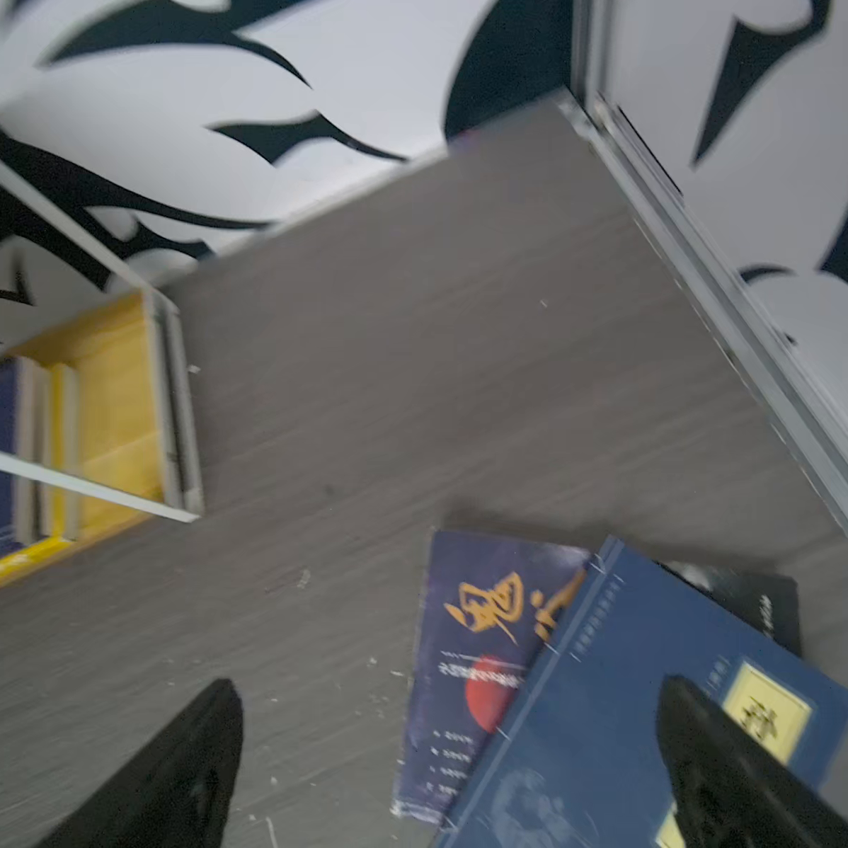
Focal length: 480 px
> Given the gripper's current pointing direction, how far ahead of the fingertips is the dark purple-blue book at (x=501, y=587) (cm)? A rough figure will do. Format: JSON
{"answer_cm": 16}
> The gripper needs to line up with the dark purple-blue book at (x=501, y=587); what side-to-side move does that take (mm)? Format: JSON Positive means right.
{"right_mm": 33}
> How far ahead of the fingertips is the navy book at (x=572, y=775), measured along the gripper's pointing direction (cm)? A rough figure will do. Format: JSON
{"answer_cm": 8}
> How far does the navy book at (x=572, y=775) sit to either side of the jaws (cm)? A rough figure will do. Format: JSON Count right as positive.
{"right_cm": 6}
